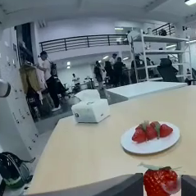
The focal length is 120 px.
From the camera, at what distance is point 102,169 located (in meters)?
0.240

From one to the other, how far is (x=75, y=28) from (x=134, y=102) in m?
6.637

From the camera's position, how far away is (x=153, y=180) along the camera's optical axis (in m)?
0.089

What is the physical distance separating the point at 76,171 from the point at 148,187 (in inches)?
8.36

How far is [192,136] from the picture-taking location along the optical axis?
0.221 m

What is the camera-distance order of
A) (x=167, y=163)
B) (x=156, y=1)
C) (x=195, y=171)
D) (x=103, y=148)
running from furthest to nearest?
(x=156, y=1) > (x=103, y=148) > (x=167, y=163) > (x=195, y=171)

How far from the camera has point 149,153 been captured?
0.228 meters

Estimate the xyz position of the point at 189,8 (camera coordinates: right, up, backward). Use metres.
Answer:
(2.382, 2.953, -2.733)

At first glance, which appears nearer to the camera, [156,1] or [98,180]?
[98,180]

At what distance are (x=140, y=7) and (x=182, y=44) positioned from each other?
185.3cm

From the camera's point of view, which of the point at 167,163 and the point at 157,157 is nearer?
the point at 167,163

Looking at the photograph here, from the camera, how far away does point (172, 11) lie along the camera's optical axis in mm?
3116

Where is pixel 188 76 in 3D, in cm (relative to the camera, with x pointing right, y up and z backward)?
(293.4, 84.4, -340.1)

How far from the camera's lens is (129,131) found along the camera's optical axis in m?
0.337

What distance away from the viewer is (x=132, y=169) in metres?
0.206

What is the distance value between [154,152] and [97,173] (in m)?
0.125

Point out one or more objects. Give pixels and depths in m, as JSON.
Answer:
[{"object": "red strawberry", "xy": [160, 186], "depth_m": 0.083}]

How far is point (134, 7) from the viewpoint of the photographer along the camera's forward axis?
326.4cm
